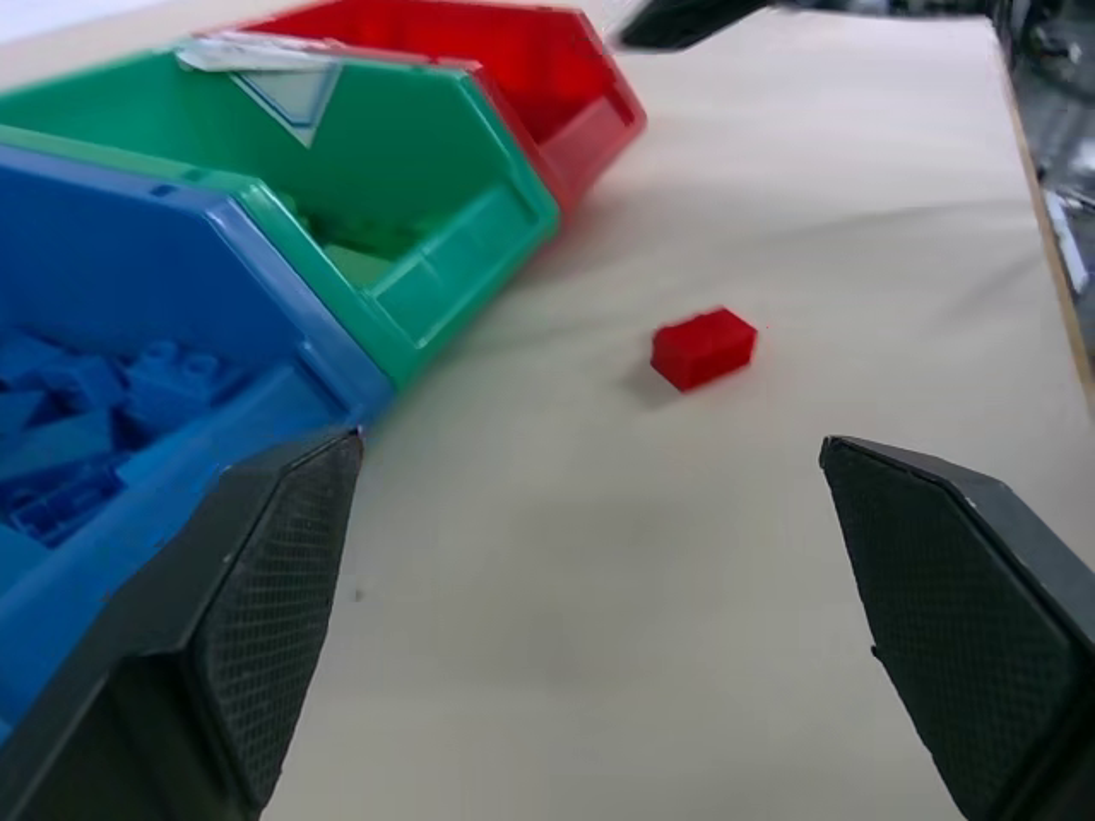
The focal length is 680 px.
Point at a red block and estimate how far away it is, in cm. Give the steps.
Location: (702, 349)
Opposite edges: (654, 365), (757, 331)
Size in pixels = sqrt((757 - 654)^2 + (365 - 331)^2) = 108 px
Physical size: about 3.7 cm
Depth = focal length * physical size / size in pixels = 680 * 3.7 / 108 = 23.3 cm
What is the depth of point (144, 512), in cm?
13.3
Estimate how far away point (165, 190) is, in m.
0.164
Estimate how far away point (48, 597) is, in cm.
12.0
